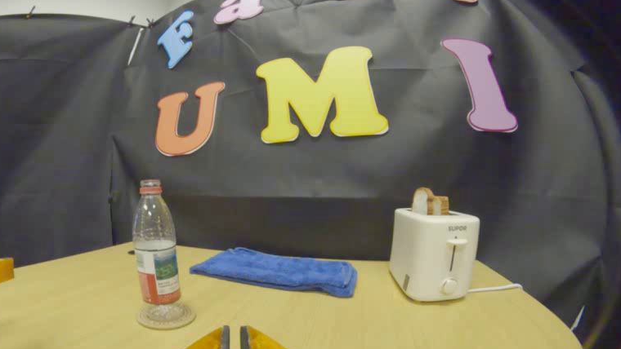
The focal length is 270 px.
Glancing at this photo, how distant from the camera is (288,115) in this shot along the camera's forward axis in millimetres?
747

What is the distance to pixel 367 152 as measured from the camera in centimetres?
65.7

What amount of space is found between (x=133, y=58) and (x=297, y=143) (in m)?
1.070

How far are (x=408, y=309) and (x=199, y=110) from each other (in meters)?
0.897

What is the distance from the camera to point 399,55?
2.108 feet

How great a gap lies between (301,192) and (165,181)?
19.40 inches

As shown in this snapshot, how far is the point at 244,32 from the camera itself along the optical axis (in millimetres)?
844

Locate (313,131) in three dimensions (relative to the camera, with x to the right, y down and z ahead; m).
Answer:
(0.012, -0.134, 0.716)

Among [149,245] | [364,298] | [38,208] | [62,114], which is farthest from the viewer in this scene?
[62,114]

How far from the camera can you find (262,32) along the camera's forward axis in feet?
2.689

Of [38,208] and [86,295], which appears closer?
[86,295]

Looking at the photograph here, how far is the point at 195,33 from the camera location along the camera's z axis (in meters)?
0.934

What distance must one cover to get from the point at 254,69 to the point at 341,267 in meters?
0.728

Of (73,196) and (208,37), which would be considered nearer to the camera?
(73,196)

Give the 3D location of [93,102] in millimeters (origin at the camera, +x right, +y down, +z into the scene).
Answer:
(-906, -426, 820)

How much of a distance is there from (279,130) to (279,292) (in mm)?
503

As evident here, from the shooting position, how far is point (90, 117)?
0.803 meters

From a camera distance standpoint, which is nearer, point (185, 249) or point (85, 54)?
point (185, 249)

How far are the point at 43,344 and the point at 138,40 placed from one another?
154.5 cm

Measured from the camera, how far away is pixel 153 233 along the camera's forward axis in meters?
0.271

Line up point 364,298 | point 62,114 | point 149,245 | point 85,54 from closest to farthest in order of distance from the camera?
point 149,245
point 364,298
point 62,114
point 85,54

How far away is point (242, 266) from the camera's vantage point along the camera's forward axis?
1.705ft

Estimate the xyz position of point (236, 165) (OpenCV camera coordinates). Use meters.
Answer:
(-0.220, -0.032, 0.763)
